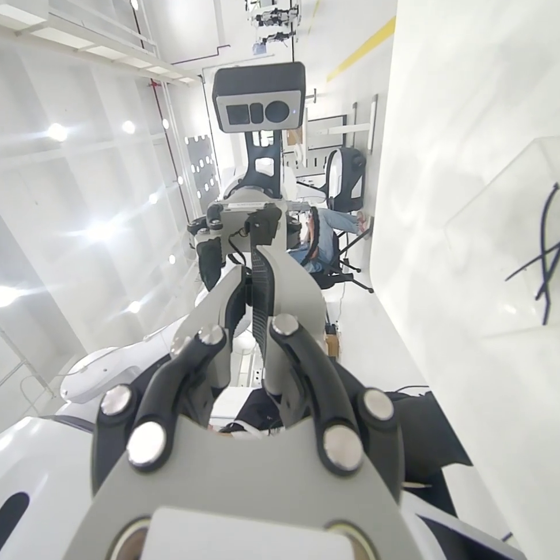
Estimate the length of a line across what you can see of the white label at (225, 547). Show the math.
True size ≈ 3.5 cm
Edge pixels: (144, 547), (351, 547)
Apparent size = 351 - 144 = 207 px
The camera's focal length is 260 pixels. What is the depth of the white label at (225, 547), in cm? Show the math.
Distance from the camera = focal length × true size / apparent size = 260 × 3.5 / 207 = 4.4 cm
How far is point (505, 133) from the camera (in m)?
0.189
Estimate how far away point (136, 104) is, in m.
5.115
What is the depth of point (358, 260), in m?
2.934
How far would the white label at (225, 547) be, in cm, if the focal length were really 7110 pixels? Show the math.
Distance from the camera = focal length × true size / apparent size = 7110 × 3.5 / 207 = 120.2 cm
